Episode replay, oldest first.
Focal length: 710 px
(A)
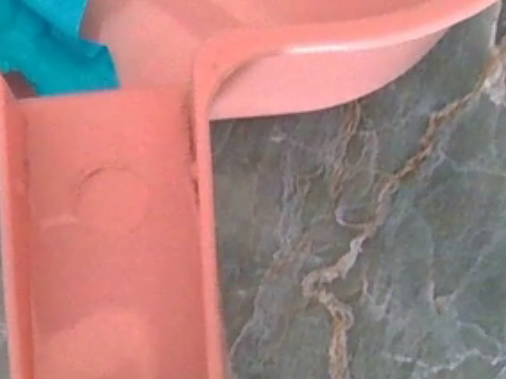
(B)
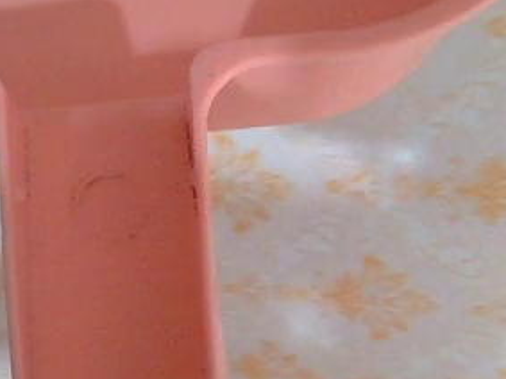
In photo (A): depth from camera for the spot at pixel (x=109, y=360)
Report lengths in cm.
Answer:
8.2
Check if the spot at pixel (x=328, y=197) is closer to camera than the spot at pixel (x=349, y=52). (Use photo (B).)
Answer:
no
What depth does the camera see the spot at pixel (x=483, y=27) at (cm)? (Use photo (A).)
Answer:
13.8
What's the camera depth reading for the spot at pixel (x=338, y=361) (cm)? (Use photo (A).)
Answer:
12.6
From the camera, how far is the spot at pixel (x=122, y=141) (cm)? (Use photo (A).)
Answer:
9.1
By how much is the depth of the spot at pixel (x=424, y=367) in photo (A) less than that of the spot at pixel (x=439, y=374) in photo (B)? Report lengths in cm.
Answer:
25.9
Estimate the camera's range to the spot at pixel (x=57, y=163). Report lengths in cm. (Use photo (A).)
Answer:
8.9
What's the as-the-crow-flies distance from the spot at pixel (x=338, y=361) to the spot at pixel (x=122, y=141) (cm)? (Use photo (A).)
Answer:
6.0
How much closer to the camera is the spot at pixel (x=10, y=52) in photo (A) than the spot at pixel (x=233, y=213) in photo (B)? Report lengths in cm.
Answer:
23.4
